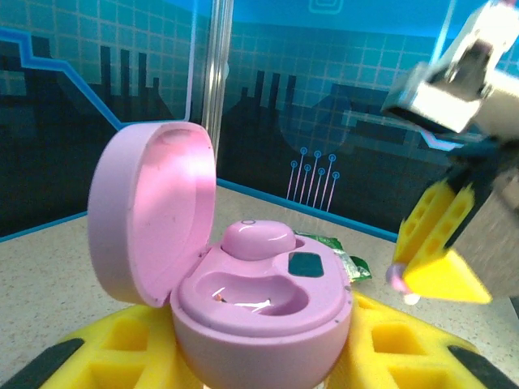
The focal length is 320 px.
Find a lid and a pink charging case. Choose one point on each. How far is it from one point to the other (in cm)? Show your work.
Lid: at (152, 198), depth ≈ 7.3 cm
Pink charging case: at (258, 324), depth ≈ 5.3 cm
Difference across the image ≈ 3.2 cm
Depth difference = 7.3 − 5.3 = 2.0 cm
Total distance = √(difference across the image² + depth difference²) = √(3.2² + 2.0²) = 3.8 cm
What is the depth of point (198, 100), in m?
0.828
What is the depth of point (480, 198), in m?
0.153
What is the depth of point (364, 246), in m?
0.620
